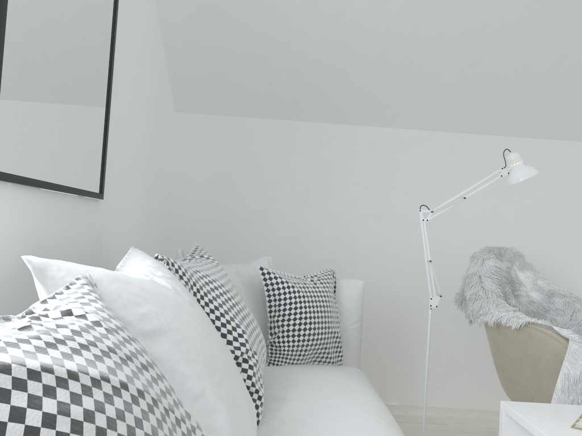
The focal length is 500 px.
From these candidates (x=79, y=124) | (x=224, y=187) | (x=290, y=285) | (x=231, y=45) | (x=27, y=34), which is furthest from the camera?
(x=224, y=187)

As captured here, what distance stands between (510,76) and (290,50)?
1162 mm

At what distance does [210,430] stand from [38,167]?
2.73 ft

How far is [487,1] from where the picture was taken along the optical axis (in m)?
2.29

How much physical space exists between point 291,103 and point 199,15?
2.31 feet

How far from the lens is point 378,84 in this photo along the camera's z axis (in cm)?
271

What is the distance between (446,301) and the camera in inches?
117

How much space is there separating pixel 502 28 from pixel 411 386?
6.55ft

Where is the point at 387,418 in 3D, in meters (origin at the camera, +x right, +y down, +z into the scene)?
(0.29, 0.61, 1.53)

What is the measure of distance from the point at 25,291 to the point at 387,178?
214 cm

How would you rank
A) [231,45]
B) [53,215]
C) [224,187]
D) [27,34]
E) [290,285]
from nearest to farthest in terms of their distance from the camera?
[27,34]
[53,215]
[290,285]
[231,45]
[224,187]

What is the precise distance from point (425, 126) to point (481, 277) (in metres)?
1.06

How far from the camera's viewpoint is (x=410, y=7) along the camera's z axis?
2328 millimetres

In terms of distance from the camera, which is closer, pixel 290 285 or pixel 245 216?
pixel 290 285

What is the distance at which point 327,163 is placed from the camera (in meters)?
2.97

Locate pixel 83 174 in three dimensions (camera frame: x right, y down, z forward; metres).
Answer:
(-0.66, -0.14, 1.61)

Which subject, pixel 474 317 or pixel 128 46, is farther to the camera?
pixel 474 317

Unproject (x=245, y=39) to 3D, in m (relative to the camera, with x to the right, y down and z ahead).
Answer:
(-0.23, -0.89, 2.51)

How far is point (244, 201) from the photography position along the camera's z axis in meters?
2.95

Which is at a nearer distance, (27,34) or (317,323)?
(27,34)

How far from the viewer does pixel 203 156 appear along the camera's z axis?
2950 mm

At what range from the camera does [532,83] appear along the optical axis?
2666 mm

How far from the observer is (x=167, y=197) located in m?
2.91
